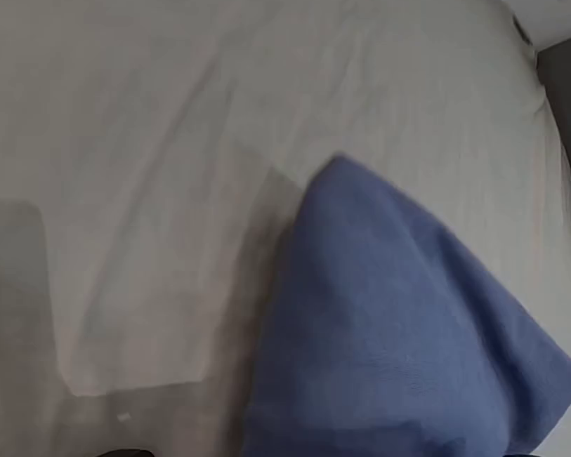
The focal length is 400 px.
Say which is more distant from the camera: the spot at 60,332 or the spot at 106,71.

the spot at 106,71

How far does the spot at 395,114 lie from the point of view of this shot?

Close to 22.3 cm.

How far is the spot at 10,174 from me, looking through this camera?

I'd say 8.3 cm.

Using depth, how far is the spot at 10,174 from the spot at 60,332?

My estimate is 4.0 cm.

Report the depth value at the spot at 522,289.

It's 32.1 cm away.

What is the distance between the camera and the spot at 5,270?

Looks like 7.8 cm.

